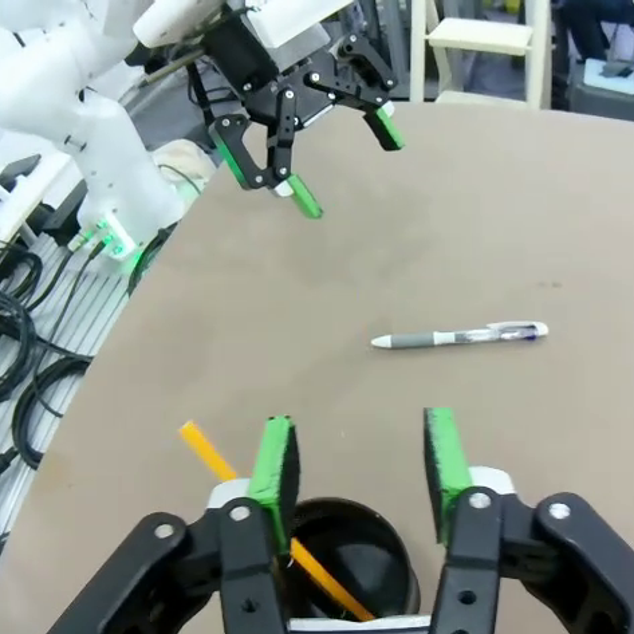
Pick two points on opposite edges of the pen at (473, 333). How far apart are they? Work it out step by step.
Real span ≈ 14.1 cm
Edge pixels: (371, 340), (548, 329)
Span in the image = √((548 - 371)² + (340 - 329)²) = 177 px
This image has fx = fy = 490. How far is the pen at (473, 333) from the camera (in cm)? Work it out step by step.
Depth = focal length × real span / span in the image = 490 × 14.1 / 177 = 39.0 cm
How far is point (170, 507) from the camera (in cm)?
33.6
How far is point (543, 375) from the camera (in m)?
0.347
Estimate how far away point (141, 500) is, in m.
0.342
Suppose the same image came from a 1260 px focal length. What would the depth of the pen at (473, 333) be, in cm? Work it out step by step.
Depth = focal length × real span / span in the image = 1260 × 14.1 / 177 = 100.4 cm
